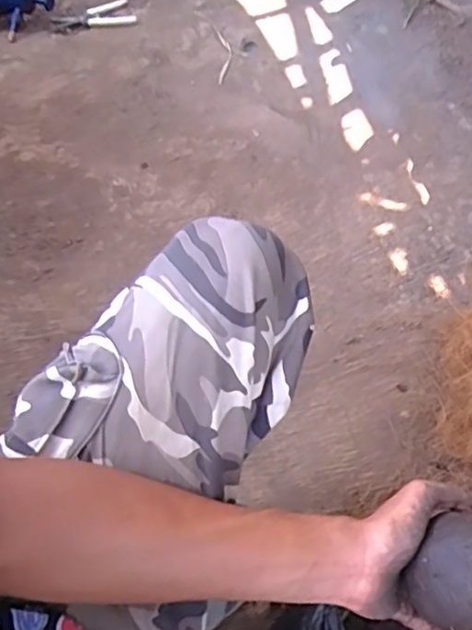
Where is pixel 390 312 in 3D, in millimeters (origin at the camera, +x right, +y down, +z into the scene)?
(216, -3, 796)

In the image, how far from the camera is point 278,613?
0.61m

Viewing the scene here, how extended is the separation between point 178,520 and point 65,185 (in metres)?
0.71

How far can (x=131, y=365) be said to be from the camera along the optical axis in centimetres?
41.1

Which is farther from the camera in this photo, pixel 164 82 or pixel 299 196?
pixel 164 82

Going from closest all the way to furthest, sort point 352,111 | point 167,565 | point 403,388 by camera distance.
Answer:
point 167,565 → point 403,388 → point 352,111

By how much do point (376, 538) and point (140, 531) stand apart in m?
0.16

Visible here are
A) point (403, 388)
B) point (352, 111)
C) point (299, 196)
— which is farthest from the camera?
point (352, 111)

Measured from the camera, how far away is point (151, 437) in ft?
1.33

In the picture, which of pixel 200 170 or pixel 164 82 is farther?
pixel 164 82

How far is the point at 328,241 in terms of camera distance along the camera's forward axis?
87.3cm

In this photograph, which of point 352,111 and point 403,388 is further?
point 352,111

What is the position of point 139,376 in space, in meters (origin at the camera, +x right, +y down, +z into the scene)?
(-0.068, 0.043, 0.408)

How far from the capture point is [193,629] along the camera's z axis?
43.2 centimetres

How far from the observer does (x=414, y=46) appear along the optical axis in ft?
3.67

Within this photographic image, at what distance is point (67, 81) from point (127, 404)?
0.86 metres

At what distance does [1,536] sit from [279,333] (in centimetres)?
22.9

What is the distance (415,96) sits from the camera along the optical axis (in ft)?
3.40

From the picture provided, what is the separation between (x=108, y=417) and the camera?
406mm

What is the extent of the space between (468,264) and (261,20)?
715 millimetres

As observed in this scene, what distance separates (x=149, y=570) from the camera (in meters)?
0.36

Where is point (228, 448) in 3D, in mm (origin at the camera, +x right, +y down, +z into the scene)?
(-5, 97, 425)
